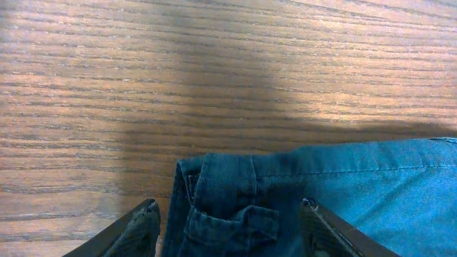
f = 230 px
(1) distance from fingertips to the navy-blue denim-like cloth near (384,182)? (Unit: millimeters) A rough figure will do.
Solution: About 88 millimeters.
